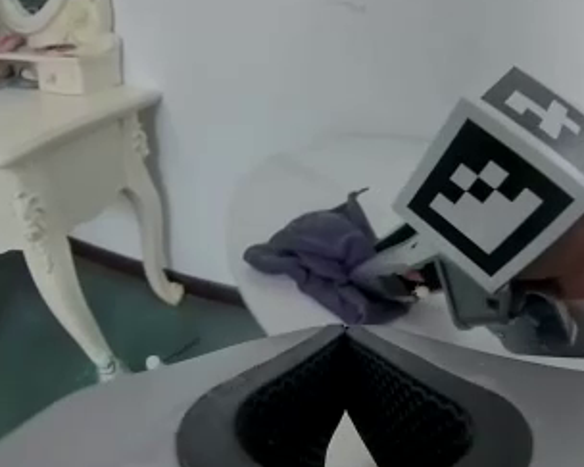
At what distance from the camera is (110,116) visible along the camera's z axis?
0.56 m

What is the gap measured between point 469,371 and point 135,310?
1.22 meters

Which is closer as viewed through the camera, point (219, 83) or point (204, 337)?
point (219, 83)

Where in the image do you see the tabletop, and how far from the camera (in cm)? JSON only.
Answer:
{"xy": [275, 200], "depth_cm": 35.5}

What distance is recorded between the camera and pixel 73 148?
0.50 metres

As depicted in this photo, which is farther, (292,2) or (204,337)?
(204,337)

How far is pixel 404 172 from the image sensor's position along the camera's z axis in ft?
1.50

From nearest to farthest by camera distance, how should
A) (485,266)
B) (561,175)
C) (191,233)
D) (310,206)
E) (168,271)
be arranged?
(561,175) → (485,266) → (310,206) → (191,233) → (168,271)

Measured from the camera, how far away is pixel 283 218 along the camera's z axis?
331mm

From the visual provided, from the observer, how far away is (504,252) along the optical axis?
0.346ft

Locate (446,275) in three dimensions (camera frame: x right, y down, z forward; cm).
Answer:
(8.2, 2.5, 14.4)

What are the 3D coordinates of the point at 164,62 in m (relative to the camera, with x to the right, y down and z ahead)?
(-0.333, -0.409, 0.630)

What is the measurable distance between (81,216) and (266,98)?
0.48 meters

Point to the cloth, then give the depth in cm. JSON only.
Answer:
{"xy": [321, 258], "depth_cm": 24.5}

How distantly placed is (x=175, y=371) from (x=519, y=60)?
783mm

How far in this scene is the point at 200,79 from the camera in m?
0.64

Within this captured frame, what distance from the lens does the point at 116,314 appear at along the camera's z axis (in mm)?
1056

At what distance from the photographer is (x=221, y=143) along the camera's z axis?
0.73 metres

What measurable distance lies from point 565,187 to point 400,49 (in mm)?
591
